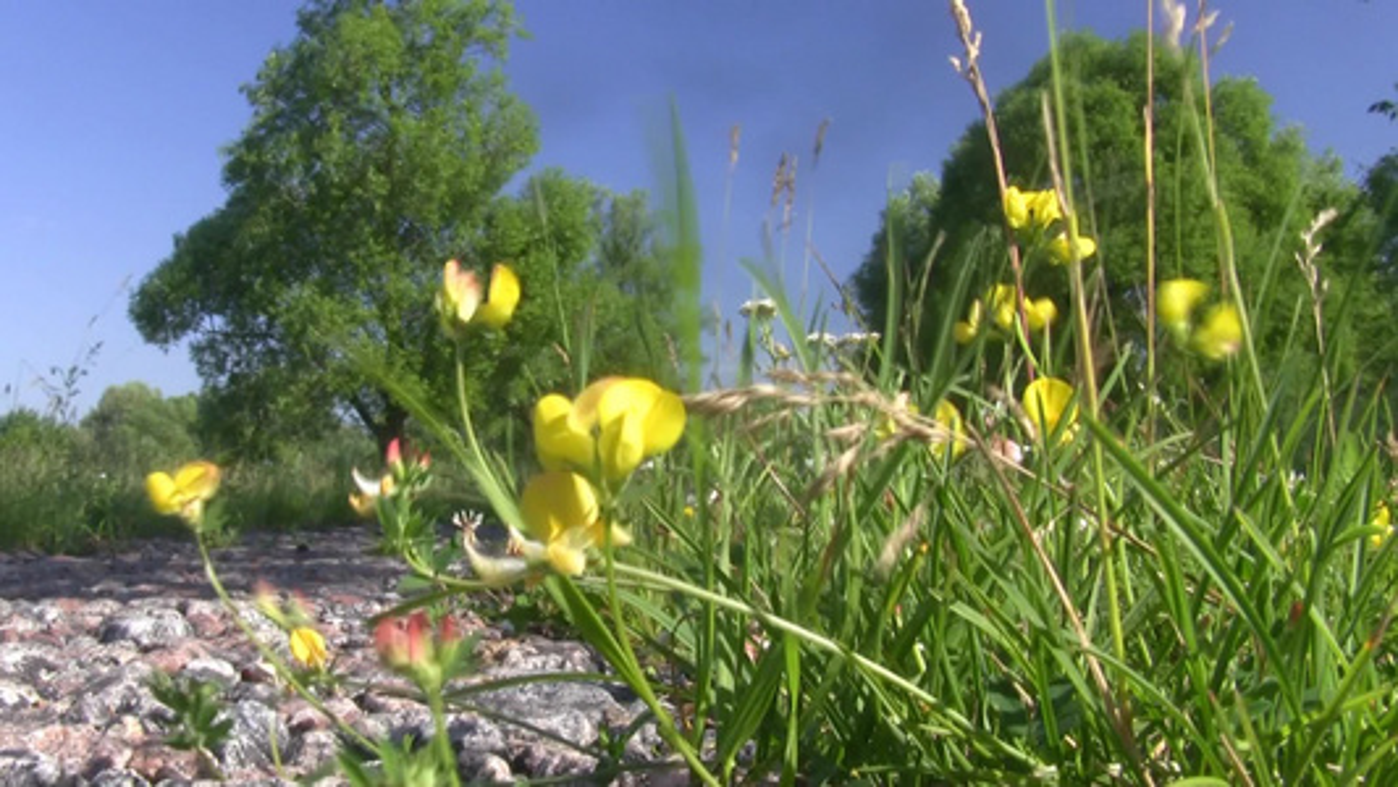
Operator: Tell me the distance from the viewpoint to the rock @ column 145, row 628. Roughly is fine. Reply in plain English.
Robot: Approximately 94 centimeters.
